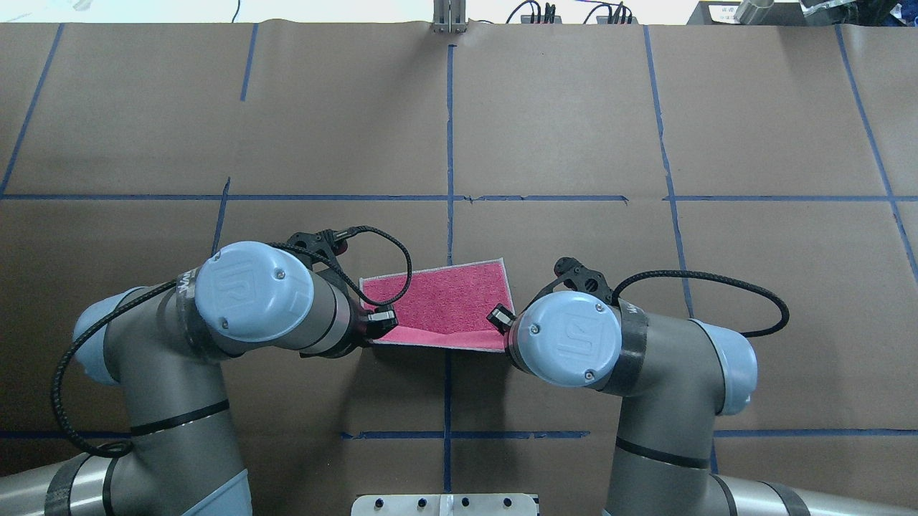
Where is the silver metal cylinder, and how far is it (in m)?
(749, 12), 1.078 m
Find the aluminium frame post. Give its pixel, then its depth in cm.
(449, 16), 99.0 cm
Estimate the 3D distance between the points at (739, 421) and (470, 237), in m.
0.51
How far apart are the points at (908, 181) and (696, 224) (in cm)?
41.1
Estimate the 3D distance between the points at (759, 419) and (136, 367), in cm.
81.9
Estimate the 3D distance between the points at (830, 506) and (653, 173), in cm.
62.0
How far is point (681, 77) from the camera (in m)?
0.99
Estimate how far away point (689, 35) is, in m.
1.03
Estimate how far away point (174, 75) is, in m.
0.98
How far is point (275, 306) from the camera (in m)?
0.37
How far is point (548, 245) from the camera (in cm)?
86.3
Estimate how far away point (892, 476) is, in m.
0.74
